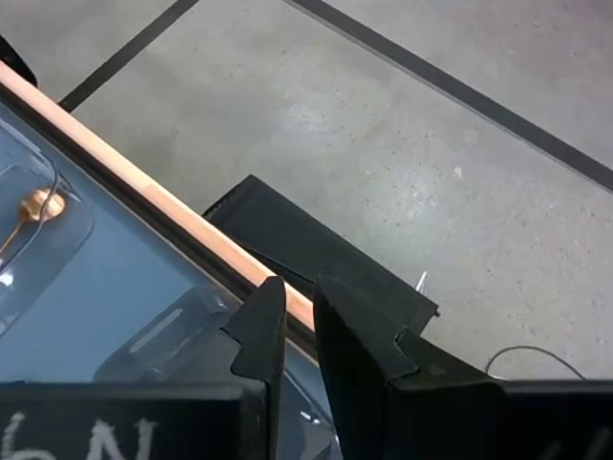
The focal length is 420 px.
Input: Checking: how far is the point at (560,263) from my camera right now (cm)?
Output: 134.3
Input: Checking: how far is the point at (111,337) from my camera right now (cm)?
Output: 41.2
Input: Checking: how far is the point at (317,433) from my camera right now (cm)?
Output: 38.8
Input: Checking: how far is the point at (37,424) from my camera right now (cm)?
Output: 3.1
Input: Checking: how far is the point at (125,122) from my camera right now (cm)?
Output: 143.8
